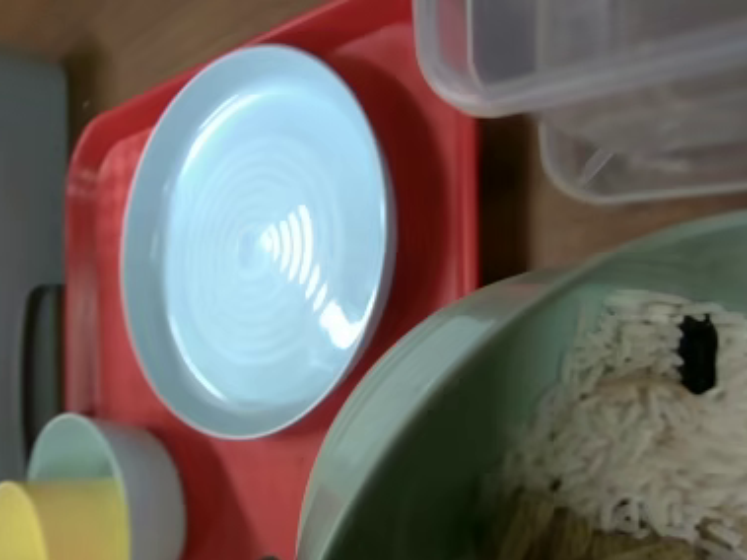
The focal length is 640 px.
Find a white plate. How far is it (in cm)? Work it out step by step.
Location: (259, 208)
Edges: (258, 48), (258, 434)
Span in pixels = 434 - 48 = 386 px
Physical span: about 17.8 cm
Depth = focal length * physical span / span in pixels = 640 * 17.8 / 386 = 29.5 cm
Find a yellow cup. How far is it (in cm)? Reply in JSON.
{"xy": [54, 521], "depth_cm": 30.6}
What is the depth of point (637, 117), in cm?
19.8
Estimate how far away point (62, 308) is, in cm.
46.3
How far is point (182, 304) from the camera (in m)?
0.361
